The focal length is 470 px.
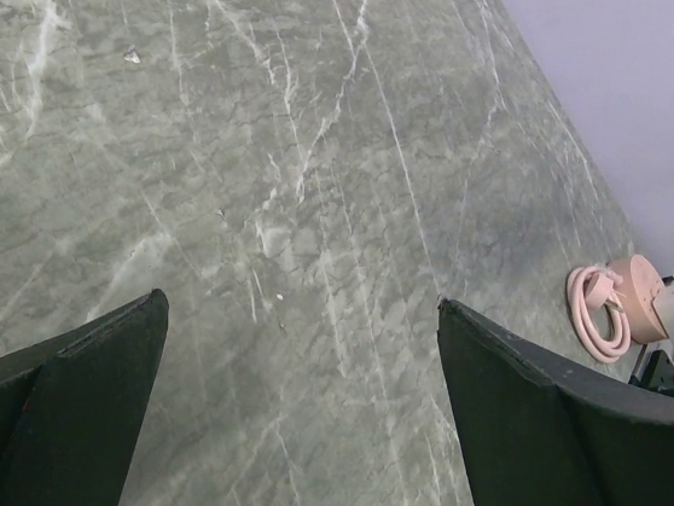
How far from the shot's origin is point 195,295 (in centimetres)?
23.5

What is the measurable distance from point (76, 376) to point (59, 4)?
0.774 feet

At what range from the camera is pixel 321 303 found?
28.3 centimetres

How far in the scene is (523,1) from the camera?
0.680m

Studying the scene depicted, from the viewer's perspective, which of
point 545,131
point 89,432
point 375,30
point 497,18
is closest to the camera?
point 89,432

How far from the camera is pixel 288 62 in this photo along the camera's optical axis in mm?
340

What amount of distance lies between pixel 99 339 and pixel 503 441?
0.089 meters

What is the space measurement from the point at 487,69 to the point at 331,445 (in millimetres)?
477

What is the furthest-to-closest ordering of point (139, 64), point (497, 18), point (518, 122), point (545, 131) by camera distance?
point (497, 18) > point (545, 131) > point (518, 122) > point (139, 64)

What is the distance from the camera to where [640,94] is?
631 mm

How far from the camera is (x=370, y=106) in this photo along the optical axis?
0.384 meters

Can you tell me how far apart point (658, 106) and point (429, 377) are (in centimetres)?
54.5

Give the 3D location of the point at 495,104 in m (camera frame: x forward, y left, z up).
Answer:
(0.537, -0.179, 0.168)

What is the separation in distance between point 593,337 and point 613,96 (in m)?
0.372

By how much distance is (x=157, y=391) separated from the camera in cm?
20.7

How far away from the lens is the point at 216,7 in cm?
31.5

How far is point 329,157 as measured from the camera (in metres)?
0.332

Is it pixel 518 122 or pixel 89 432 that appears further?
pixel 518 122

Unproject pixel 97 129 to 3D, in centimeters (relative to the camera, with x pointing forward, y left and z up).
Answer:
(23.2, 12.1, 6.2)

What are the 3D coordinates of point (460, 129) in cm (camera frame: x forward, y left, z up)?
(46.4, -12.0, 12.0)

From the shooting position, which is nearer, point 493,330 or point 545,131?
point 493,330

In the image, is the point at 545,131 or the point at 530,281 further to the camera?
the point at 545,131

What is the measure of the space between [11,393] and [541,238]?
49.3 centimetres
